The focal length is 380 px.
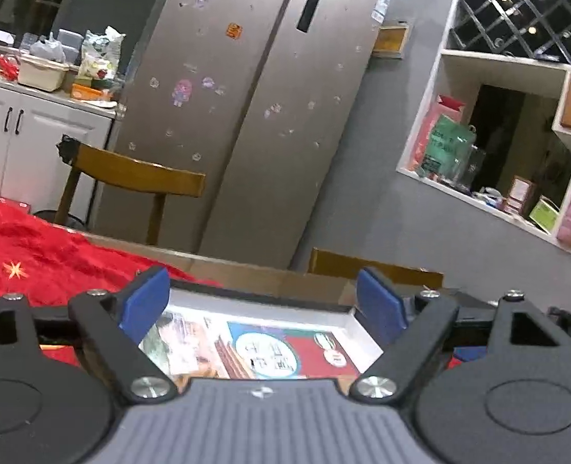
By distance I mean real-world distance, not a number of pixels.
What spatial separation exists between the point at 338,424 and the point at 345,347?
0.483m

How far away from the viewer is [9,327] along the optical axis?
0.078 m

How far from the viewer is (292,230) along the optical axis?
71.10 inches

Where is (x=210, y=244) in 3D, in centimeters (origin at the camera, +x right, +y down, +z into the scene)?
(-32.0, 5.8, 164.1)

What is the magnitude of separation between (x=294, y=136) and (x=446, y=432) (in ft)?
5.322

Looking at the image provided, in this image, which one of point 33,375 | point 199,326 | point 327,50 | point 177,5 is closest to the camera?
point 33,375

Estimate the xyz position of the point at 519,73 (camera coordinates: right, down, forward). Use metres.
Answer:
(0.867, -0.546, 1.126)

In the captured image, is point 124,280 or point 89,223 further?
point 89,223

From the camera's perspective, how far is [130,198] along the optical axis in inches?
55.06

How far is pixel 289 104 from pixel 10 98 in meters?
1.270

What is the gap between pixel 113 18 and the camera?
1.716 metres

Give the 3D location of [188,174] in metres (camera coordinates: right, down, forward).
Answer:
(-0.296, -0.172, 1.139)

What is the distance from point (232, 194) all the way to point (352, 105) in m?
0.683

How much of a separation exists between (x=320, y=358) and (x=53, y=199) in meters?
1.631

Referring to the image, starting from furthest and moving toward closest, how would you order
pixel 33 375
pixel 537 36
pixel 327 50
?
pixel 327 50, pixel 537 36, pixel 33 375

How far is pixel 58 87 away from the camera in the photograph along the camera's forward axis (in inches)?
59.88

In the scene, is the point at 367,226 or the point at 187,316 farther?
the point at 367,226

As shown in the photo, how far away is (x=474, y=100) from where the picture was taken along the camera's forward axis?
4.933ft

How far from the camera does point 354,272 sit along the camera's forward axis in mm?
1017

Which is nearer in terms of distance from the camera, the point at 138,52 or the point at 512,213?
the point at 512,213

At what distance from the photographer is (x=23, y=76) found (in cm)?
136.6

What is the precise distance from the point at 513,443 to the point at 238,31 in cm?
151.4

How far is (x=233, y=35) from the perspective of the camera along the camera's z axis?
4.325ft
